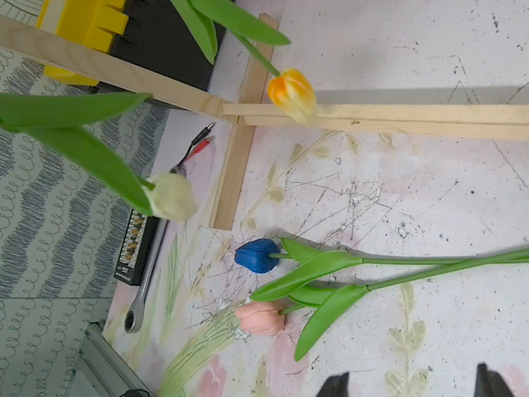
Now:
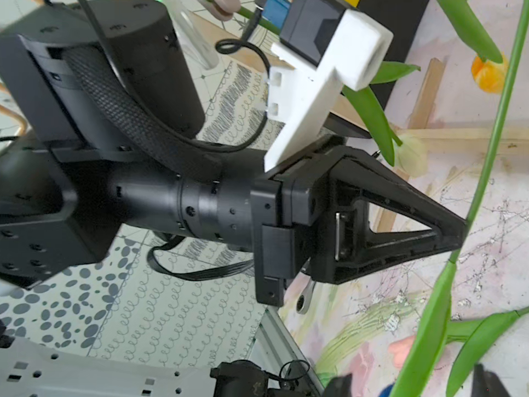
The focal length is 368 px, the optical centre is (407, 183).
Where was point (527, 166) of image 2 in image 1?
[373, 143]
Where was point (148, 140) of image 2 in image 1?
moved
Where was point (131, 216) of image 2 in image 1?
moved
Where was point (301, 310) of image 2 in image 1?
[131, 328]
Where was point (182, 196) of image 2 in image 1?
moved
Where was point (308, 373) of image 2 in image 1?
out of view
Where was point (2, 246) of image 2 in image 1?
moved
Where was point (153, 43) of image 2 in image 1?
moved
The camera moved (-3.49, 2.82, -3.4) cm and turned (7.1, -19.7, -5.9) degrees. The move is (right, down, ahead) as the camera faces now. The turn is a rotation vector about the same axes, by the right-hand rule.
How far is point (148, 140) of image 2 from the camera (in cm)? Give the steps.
In image 1: it moved, so can't triangulate
Depth ≈ 18.0 cm
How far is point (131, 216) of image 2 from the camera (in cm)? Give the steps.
In image 1: it moved, so can't triangulate
Depth ≈ 21.7 cm
